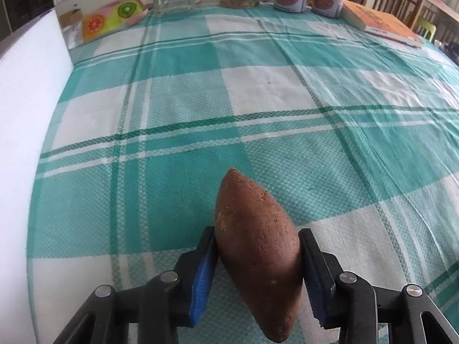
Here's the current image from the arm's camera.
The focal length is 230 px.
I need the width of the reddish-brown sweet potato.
0.036 metres
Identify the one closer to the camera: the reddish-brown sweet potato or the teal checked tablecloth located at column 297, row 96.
The reddish-brown sweet potato
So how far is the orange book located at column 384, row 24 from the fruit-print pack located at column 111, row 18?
0.543 metres
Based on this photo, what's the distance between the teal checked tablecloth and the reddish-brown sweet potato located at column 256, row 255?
0.162 metres
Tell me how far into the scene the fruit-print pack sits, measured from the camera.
0.256 metres
